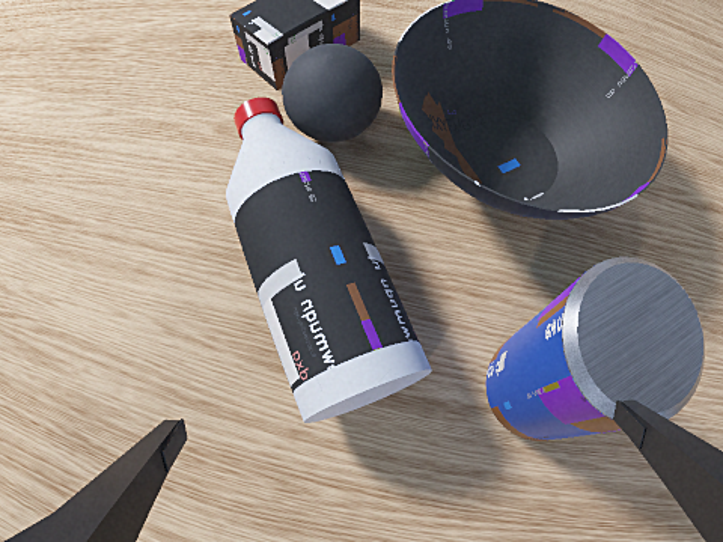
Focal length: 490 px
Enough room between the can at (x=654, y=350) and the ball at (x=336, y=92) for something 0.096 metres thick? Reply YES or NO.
YES

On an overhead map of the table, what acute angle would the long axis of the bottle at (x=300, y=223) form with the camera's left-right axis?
68°

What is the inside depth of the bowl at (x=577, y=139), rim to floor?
0.075 metres

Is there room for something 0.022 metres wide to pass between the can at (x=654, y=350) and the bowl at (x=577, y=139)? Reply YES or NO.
YES

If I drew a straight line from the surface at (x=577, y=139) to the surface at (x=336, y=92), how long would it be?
0.173 metres

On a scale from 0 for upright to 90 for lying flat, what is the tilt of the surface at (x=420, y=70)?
31°

